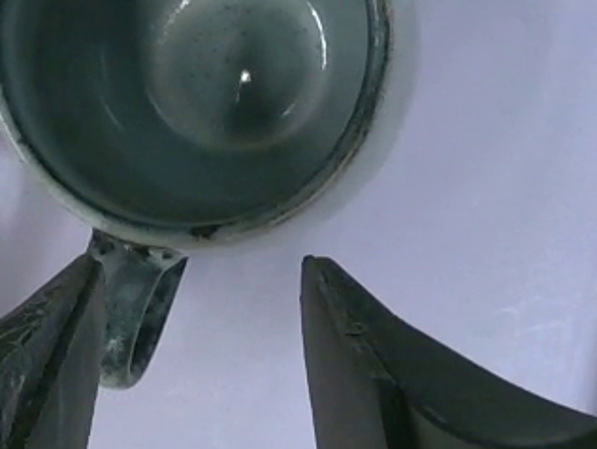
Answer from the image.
The distance from the camera to the point at x=368, y=338 comes out to 0.102 m.
Given the lavender tray @ x=526, y=183 and the point at x=187, y=180, the farther one from the lens is the lavender tray @ x=526, y=183.
The camera is separated from the point at x=181, y=317 by 0.236 m.
The point at x=157, y=61 is at a depth of 0.201 m.
Of the point at x=112, y=349 and the point at x=23, y=199, the shallower in depth is the point at x=112, y=349.
The point at x=479, y=355 has a depth from the camera of 0.231 m.
